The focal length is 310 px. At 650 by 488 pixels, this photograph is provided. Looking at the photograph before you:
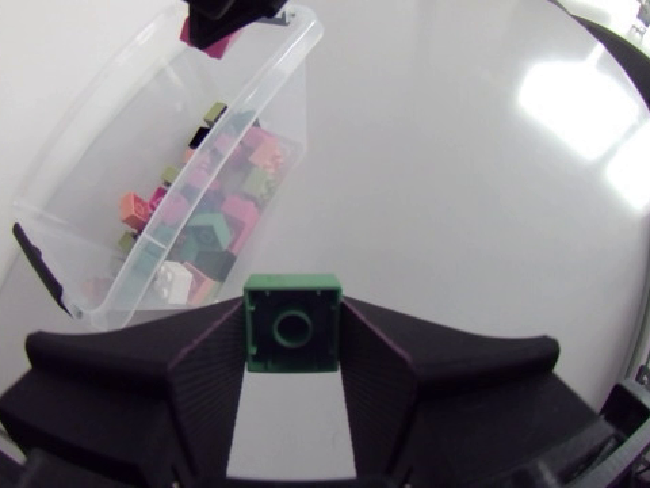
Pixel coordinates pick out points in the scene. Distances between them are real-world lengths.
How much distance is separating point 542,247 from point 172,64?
0.479m

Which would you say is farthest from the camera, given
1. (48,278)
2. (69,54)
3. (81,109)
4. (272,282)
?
(69,54)

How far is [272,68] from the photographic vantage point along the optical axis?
17.5 cm

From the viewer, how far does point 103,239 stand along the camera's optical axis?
277mm

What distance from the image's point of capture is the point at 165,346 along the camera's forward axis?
50 millimetres

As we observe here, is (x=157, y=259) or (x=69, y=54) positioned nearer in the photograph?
(x=157, y=259)

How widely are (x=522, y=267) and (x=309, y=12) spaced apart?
333mm

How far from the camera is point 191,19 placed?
0.337ft

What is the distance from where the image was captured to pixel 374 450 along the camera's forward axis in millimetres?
62

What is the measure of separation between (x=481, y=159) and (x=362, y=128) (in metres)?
0.157

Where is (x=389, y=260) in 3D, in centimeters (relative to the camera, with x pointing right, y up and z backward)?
(6.7, -1.8, -31.4)

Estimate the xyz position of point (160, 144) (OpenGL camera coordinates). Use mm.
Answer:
(-193, 116, -311)

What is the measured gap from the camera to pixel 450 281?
0.993 feet

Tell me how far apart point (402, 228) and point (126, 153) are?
0.311 metres

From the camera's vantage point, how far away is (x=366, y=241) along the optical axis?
321 millimetres

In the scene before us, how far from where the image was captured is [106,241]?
281mm

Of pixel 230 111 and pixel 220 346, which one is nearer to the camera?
pixel 220 346
